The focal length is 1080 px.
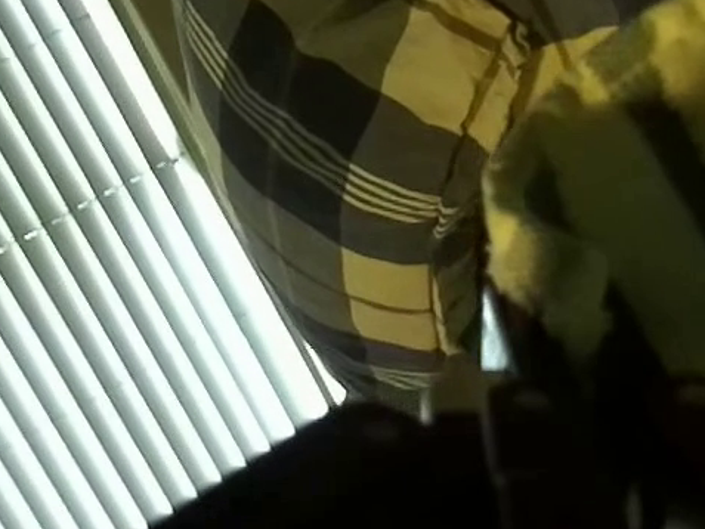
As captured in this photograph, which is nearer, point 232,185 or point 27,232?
point 232,185

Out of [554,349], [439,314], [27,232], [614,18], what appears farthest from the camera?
[27,232]

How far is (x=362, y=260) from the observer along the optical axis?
87.5 cm

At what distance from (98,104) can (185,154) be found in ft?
0.481

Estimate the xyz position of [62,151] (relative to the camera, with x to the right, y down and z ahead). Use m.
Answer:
(-0.420, -0.165, 1.573)

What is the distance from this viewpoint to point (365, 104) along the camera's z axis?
761 millimetres

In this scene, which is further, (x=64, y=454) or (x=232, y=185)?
(x=64, y=454)

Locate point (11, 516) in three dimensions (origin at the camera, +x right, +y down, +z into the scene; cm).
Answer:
(-50.0, 36.8, 161.8)

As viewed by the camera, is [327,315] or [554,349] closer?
[554,349]

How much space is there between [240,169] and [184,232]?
751mm

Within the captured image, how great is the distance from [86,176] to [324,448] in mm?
1529

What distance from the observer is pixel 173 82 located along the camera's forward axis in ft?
5.256

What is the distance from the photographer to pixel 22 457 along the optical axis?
161.2cm

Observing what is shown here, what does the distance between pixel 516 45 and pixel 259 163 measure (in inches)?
10.88

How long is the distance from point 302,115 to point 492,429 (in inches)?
27.51

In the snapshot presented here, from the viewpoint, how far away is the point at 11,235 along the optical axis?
1567 millimetres

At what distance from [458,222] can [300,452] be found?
0.693 meters

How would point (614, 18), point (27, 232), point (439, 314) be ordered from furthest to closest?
point (27, 232), point (439, 314), point (614, 18)

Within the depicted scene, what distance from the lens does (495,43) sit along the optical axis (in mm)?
686

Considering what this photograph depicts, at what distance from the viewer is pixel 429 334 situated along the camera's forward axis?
3.125ft

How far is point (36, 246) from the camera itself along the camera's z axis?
157.9 centimetres

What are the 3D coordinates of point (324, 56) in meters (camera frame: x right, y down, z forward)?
(-0.020, -0.149, 0.771)

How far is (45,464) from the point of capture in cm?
162.3
